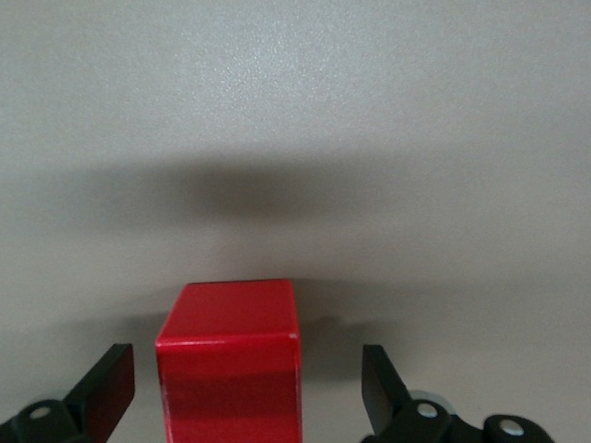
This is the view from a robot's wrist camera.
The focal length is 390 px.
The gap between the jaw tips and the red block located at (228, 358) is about 36 mm.
